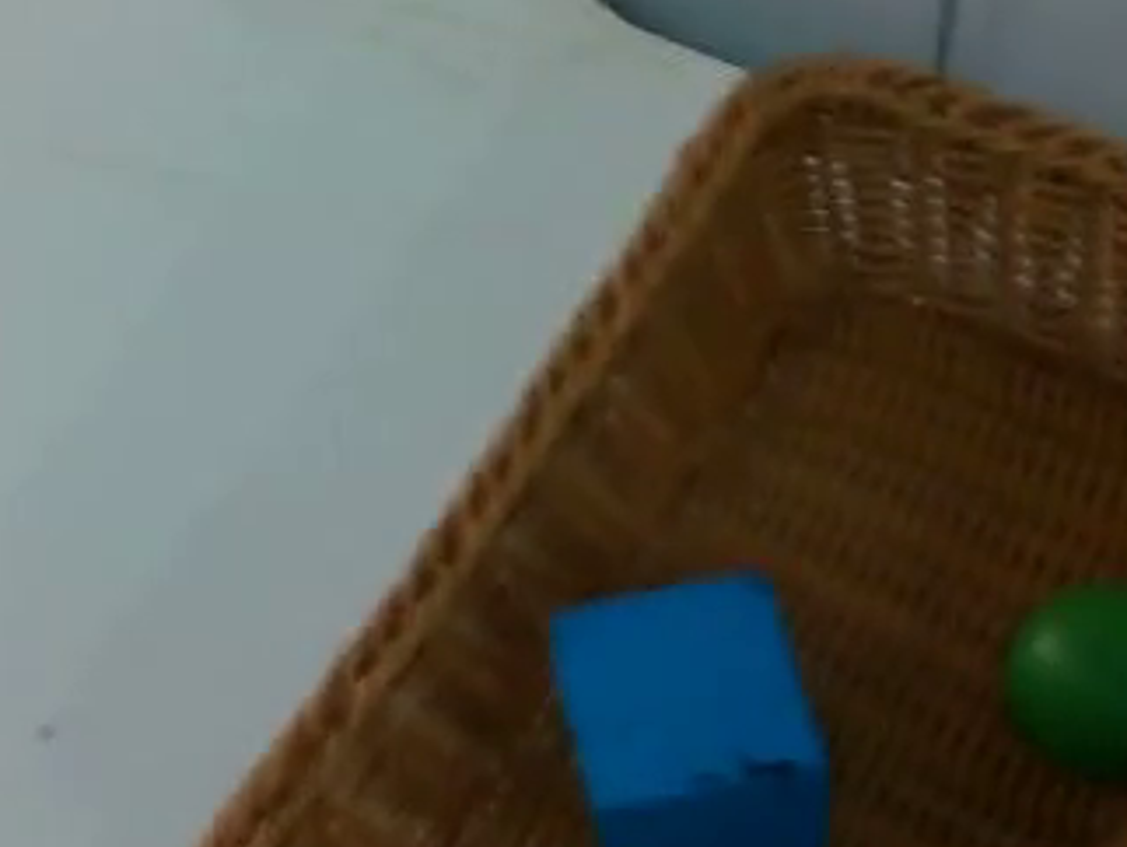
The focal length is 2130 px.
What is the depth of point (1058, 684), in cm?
47.9
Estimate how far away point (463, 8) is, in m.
0.659
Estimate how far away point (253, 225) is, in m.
0.625
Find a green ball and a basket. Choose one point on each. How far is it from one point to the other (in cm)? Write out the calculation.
Green ball: pixel (1104, 663), depth: about 47.4 cm
Basket: pixel (932, 355), depth: about 56.4 cm
Offset across the image: about 7.5 cm
Depth offset = 56.4 - 47.4 = 9.0 cm
Distance = sqrt(offset across the image^2 + depth offset^2) = sqrt(7.5^2 + 9.0^2) = 11.7 cm
